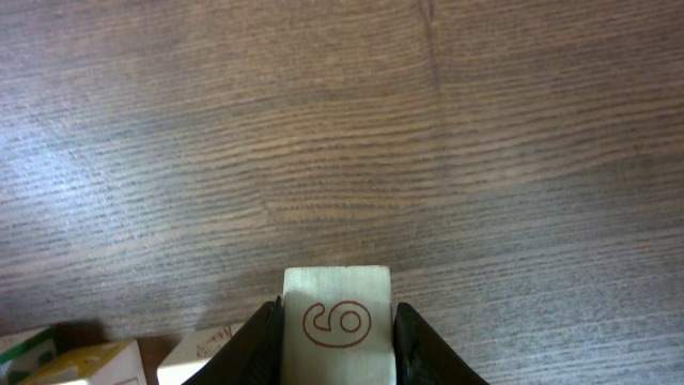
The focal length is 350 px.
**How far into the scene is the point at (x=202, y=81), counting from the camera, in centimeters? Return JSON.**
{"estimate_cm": 13.7}

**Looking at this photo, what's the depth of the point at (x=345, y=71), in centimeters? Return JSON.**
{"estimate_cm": 13.9}

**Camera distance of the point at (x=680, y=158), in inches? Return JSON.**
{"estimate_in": 5.6}

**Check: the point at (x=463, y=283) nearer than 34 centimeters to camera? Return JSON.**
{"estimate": true}

